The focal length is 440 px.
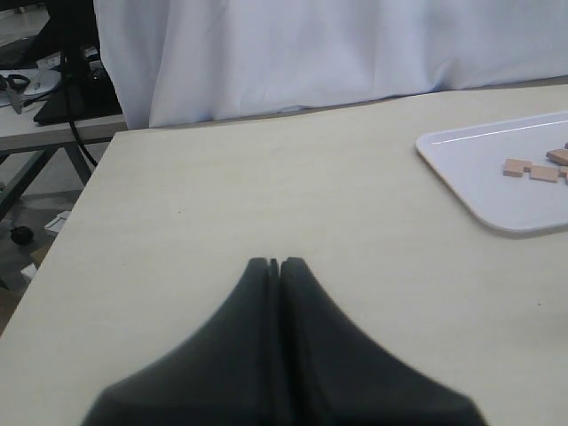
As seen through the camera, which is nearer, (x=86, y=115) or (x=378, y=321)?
(x=378, y=321)

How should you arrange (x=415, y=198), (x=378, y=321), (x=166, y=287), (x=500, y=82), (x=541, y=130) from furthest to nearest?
(x=500, y=82) → (x=541, y=130) → (x=415, y=198) → (x=166, y=287) → (x=378, y=321)

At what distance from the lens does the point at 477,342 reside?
0.30 m

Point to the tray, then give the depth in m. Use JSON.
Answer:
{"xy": [478, 177], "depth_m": 0.459}

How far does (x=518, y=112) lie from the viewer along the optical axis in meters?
0.58

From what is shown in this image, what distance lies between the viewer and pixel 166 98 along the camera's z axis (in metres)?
0.66

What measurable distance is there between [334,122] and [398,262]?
299 mm

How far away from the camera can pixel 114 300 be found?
38.7cm

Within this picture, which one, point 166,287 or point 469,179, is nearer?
point 166,287

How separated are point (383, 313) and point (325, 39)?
0.42 metres

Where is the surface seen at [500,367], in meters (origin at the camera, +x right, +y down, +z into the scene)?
(0.139, 0.111, 0.281)

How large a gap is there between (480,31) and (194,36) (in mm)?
394

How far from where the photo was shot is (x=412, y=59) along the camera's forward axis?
631mm

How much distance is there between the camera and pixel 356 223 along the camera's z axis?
0.43 m

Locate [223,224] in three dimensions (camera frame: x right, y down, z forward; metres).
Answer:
(-0.063, 0.033, 0.461)

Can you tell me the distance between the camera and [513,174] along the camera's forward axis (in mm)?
453

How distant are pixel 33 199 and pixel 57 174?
144 millimetres

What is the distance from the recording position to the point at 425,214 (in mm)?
428
